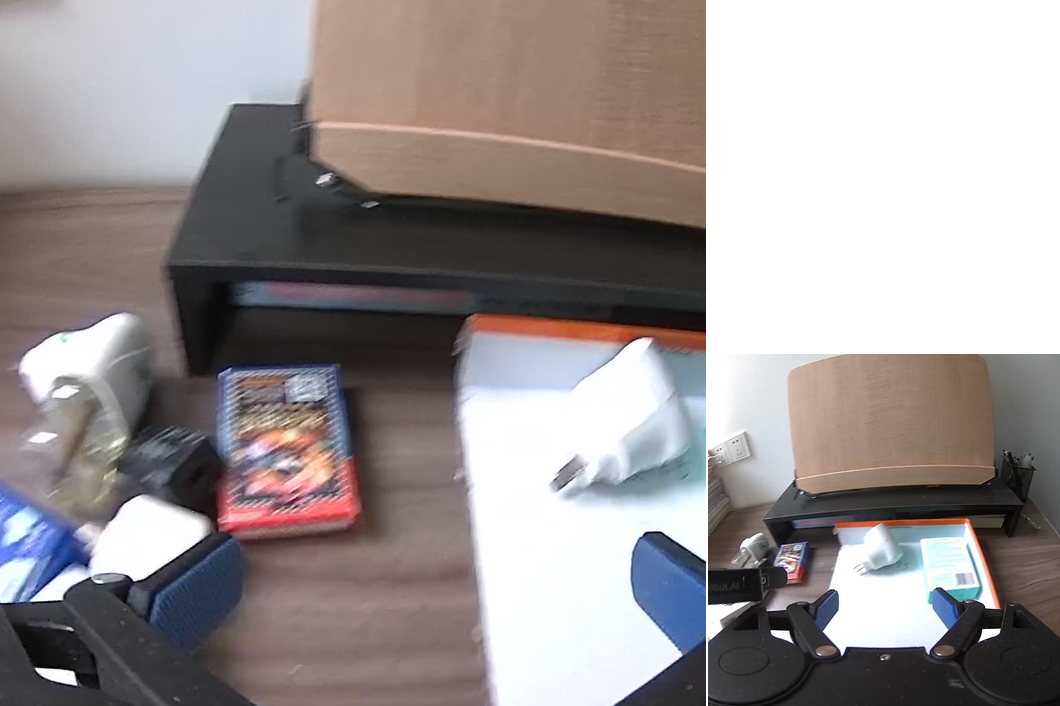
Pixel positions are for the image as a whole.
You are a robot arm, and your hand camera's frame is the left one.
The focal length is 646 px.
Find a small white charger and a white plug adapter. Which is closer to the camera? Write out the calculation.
Small white charger: at (148, 538), depth ≈ 23.6 cm
White plug adapter: at (638, 419), depth ≈ 29.0 cm
Compare the depths: 23.6 < 29.0
Answer: small white charger
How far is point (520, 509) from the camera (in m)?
0.301
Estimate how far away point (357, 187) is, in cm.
32.1
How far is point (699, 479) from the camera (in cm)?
32.5
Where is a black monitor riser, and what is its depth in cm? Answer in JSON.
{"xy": [529, 285], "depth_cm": 30.5}
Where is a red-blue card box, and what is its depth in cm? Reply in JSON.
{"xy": [287, 460], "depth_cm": 28.2}
